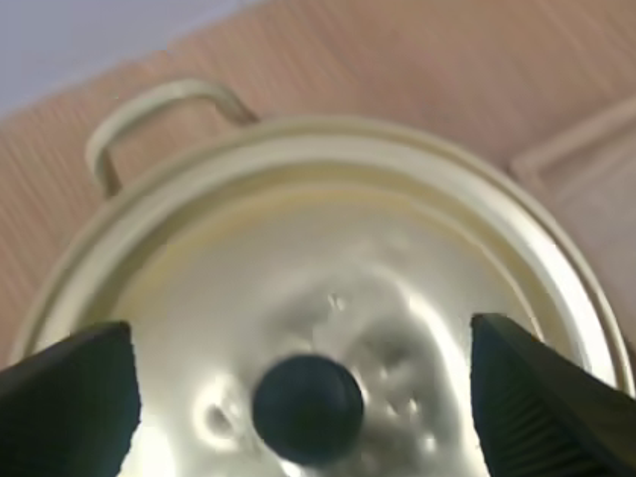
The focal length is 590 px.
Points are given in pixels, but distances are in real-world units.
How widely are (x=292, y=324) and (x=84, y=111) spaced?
0.188 m

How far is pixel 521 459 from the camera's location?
9.2 cm

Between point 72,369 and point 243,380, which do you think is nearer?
point 72,369

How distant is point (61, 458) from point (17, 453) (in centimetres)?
1.2

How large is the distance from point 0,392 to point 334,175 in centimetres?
11.4

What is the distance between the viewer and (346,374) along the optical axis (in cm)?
13.7

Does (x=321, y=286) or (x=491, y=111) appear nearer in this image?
(x=321, y=286)

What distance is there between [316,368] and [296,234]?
53 millimetres

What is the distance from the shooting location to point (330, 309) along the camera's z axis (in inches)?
6.58

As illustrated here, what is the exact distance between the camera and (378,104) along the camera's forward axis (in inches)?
10.94

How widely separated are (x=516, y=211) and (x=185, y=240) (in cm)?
9.9

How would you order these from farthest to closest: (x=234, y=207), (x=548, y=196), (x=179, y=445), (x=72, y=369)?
1. (x=548, y=196)
2. (x=234, y=207)
3. (x=179, y=445)
4. (x=72, y=369)

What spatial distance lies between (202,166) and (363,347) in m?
0.071

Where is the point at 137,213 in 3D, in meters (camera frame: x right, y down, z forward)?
(-0.052, -0.007, 0.176)

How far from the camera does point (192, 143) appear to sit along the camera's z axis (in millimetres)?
282

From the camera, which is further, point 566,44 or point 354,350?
point 566,44

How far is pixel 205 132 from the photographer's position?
0.284m

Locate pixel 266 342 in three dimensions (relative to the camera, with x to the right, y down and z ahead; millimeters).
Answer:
(-14, 28, 165)

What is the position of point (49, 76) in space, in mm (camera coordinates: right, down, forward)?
(-129, -78, 293)

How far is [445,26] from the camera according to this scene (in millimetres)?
288

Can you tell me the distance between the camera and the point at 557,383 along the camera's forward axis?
8.4cm

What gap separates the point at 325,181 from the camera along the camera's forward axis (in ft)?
0.594

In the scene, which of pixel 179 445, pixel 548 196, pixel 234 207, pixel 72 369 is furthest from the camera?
pixel 548 196
